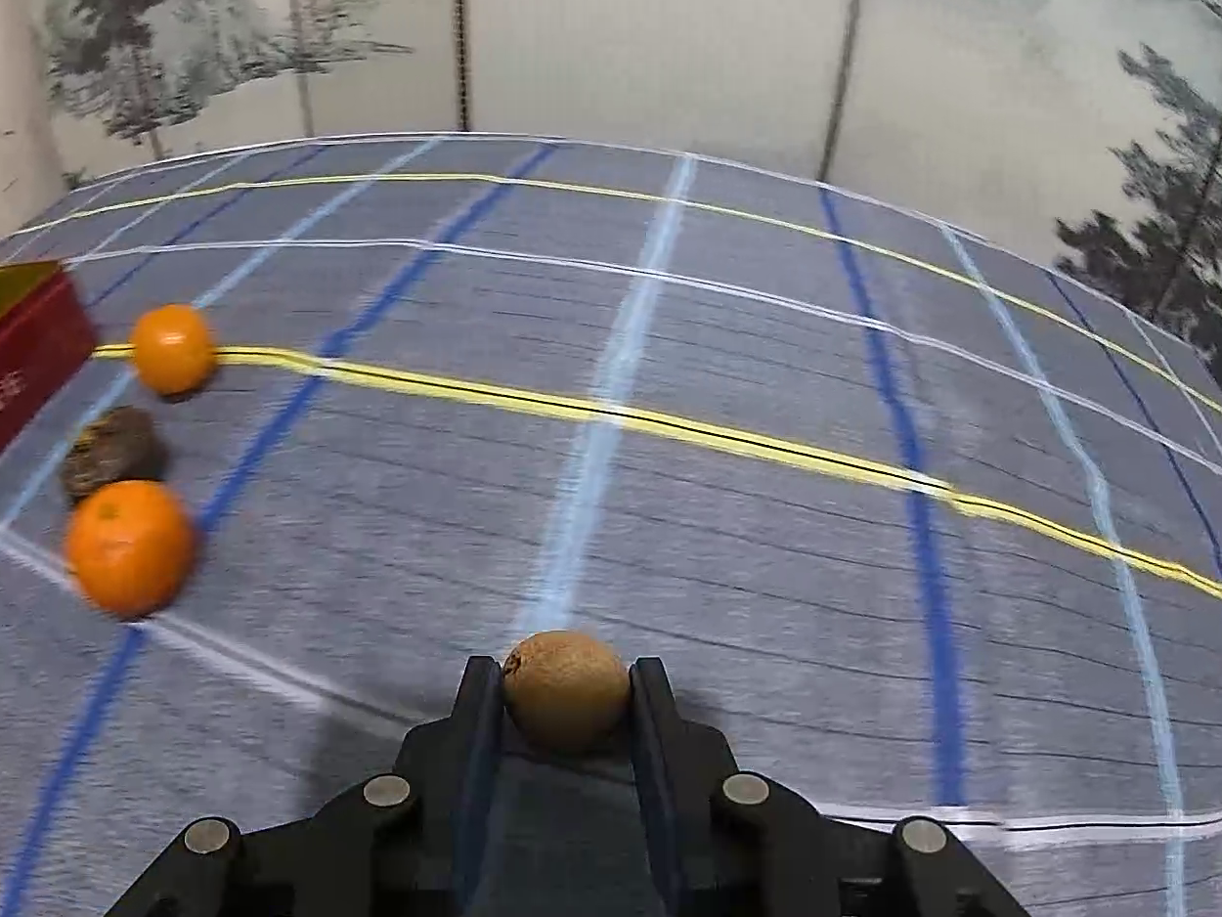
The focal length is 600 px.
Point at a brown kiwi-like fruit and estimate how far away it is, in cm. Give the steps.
Pixel: (568, 688)
Edge pixels: (519, 644), (608, 733)
Apparent span = √((608 − 519)² + (733 − 644)²) = 126 px
Real span ≈ 2.4 cm
Distance from the camera = focal length × real span / apparent span = 600 × 2.4 / 126 = 11.4 cm
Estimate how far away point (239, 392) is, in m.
0.196
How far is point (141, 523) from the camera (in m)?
0.125
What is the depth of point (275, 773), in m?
0.113
